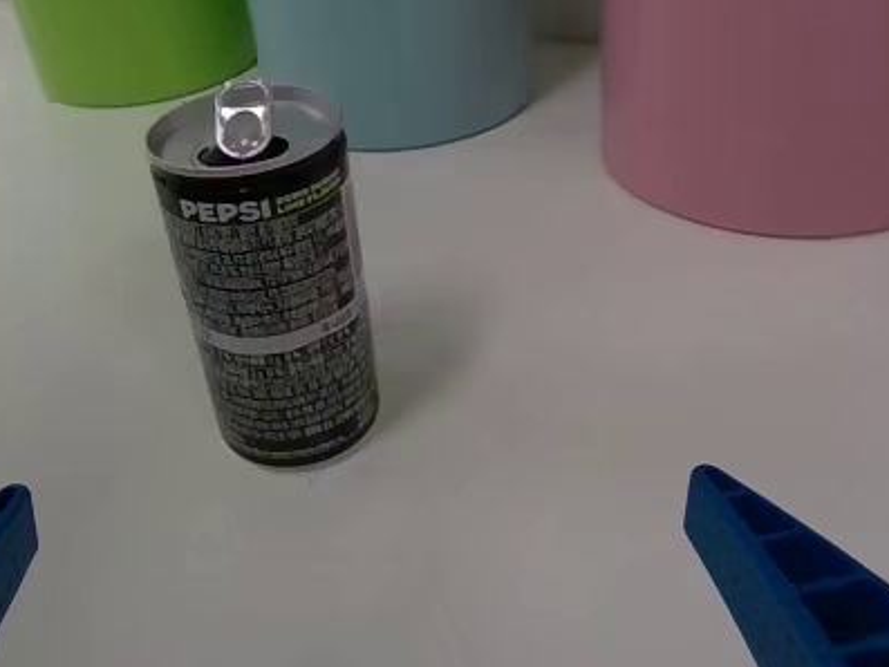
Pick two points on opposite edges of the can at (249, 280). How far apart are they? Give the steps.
Physical size ≈ 4.9 cm
Edges: (185, 296), (359, 253)
Size in pixels = √((359 - 185)² + (296 - 253)²) = 179 px
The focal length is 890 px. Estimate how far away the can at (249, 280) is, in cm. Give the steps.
Depth = focal length · physical size / size in pixels = 890 · 4.9 / 179 = 24.4 cm
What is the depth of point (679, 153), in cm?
34.6
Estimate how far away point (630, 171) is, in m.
0.375
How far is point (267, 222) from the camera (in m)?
0.218
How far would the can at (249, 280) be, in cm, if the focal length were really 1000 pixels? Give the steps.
Depth = focal length · physical size / size in pixels = 1000 · 4.9 / 179 = 27.4 cm
